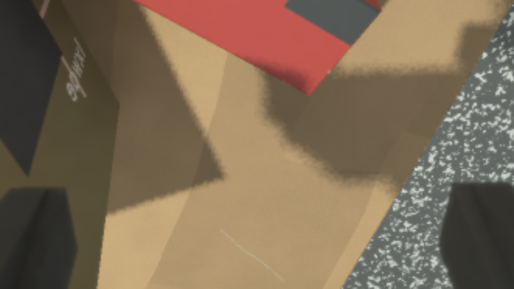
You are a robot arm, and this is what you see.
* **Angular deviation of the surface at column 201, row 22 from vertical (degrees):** 90
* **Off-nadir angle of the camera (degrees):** 39
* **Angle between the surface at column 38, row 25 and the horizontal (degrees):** 90
